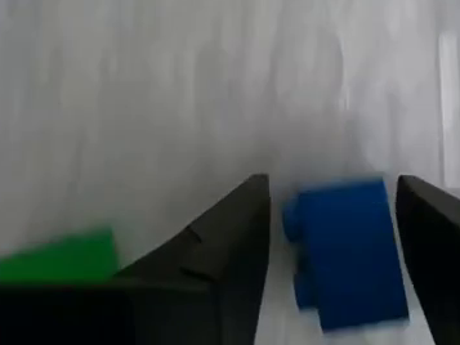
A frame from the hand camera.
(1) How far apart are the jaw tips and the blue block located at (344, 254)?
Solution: 0.7 in
